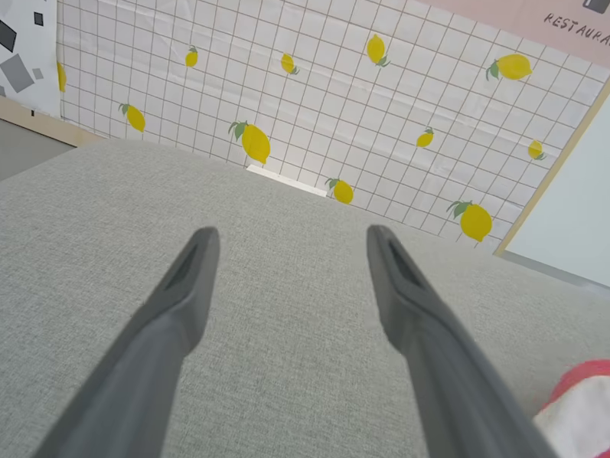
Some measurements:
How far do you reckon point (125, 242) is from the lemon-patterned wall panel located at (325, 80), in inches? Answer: 27.3 inches
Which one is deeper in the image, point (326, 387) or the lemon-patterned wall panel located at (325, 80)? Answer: The lemon-patterned wall panel located at (325, 80)
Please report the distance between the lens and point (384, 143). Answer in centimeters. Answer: 90.6 centimeters
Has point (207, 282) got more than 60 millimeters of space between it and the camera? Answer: Yes
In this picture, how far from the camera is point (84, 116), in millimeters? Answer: 995 millimeters
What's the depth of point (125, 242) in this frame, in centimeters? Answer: 28.9 centimeters
